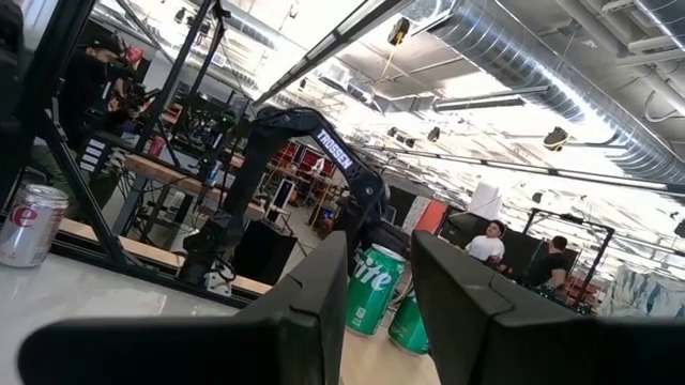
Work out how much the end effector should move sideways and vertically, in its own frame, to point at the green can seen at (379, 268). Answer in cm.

right: 4.1, then down: 21.2

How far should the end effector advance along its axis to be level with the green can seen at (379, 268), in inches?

12.4

